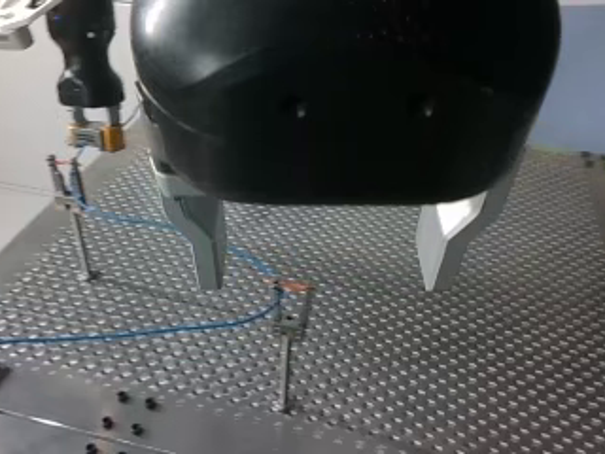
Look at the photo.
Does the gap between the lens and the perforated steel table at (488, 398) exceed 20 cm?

yep

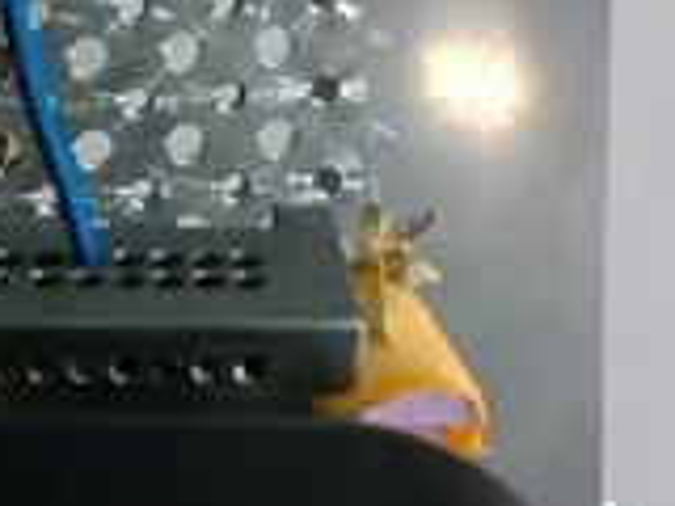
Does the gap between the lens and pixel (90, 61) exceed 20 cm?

yep

